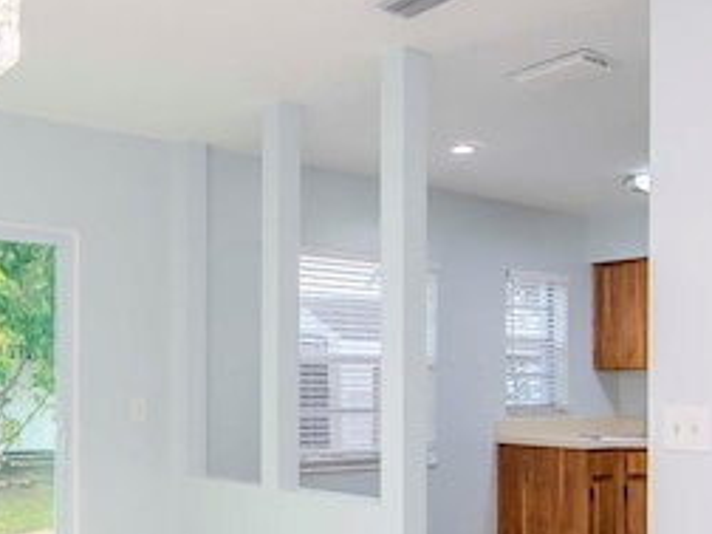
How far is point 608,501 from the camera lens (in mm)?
6105

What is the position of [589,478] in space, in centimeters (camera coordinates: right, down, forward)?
(141, 134, 599)

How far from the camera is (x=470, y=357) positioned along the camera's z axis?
6.33 m

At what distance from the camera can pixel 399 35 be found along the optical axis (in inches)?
140

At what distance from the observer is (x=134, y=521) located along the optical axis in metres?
4.40

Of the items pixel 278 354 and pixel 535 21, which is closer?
pixel 535 21

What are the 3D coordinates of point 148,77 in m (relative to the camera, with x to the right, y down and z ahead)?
(-0.87, -0.79, 3.79)

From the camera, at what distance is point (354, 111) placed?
4.48m

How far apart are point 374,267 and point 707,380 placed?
3.32 metres

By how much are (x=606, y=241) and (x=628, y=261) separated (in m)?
0.23

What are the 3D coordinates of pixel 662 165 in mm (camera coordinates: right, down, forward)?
(838, -273, 2875)

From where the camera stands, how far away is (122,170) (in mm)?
4581

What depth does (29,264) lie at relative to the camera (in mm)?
4233

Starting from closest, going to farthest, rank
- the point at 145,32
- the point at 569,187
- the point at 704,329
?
1. the point at 704,329
2. the point at 145,32
3. the point at 569,187

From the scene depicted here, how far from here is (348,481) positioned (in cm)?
561

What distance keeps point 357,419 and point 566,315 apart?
2.07m

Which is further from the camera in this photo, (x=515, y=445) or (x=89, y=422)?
(x=515, y=445)

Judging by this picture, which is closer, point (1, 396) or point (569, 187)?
point (1, 396)

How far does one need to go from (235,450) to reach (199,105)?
1.88 meters

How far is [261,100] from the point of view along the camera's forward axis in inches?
166

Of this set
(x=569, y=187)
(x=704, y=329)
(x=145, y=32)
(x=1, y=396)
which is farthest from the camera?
(x=569, y=187)

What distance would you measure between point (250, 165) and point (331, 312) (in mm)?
1074

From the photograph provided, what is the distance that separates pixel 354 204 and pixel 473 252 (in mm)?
1052
